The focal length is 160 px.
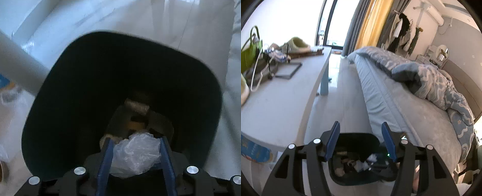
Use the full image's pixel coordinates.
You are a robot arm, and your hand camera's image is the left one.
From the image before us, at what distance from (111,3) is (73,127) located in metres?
0.598

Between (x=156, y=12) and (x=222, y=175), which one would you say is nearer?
(x=222, y=175)

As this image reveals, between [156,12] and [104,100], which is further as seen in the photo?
[156,12]

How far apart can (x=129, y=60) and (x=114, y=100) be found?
183mm

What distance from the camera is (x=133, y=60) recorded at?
0.244m

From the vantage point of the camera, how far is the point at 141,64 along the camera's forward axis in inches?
9.82

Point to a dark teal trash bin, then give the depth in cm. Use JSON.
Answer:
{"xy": [111, 70], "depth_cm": 30.3}

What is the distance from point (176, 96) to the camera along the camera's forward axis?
288 mm

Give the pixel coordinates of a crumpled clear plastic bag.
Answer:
(136,154)

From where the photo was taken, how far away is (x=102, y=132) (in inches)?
16.79

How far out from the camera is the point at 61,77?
220 mm

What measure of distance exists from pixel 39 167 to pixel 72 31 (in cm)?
58.4

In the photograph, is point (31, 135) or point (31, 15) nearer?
point (31, 135)

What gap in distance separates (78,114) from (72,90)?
5.9 centimetres

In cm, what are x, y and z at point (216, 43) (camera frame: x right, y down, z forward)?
(34.0, -20.0, 46.4)

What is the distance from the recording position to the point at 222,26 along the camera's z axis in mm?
480

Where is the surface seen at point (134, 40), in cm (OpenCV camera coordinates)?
(1.7, -7.5, 19.7)

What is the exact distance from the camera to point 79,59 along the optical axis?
0.233m

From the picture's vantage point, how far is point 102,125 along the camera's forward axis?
422mm
